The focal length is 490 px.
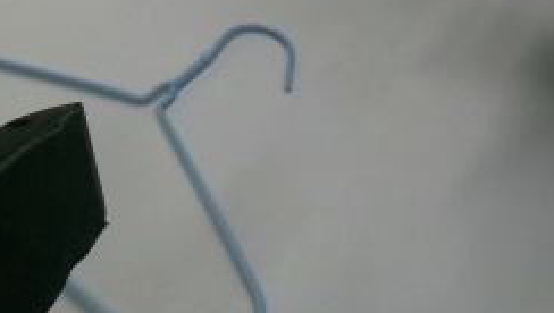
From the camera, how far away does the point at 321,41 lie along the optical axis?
1.098ft

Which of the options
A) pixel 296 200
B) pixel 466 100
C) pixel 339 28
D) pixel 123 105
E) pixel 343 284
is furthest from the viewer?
pixel 339 28

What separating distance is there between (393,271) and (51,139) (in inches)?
7.96

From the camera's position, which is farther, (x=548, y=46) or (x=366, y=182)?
(x=548, y=46)

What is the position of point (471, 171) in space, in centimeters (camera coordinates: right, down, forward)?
(11.5, 0.9, 28.4)

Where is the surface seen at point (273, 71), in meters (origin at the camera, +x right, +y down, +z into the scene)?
(-0.002, -0.054, 0.316)

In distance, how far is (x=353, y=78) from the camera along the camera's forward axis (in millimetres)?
318

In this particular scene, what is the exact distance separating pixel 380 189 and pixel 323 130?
49 millimetres

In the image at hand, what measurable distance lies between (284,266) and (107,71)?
161 millimetres

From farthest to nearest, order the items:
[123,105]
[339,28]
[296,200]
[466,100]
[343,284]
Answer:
1. [339,28]
2. [466,100]
3. [123,105]
4. [296,200]
5. [343,284]

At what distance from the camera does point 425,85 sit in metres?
0.321

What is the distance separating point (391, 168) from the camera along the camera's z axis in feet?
0.921

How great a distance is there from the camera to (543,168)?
29.1 centimetres

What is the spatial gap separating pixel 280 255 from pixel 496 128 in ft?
0.541

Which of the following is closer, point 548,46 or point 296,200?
point 296,200

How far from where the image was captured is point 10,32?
1.029ft

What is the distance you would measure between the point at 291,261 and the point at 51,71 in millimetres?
181

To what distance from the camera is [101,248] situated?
239 mm

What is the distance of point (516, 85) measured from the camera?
32.9 centimetres

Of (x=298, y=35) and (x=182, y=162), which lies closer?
(x=182, y=162)

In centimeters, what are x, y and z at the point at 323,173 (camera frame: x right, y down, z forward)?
(2.7, 1.0, 27.5)

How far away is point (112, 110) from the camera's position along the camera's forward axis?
0.941 feet

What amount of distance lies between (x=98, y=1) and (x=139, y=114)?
10.2cm
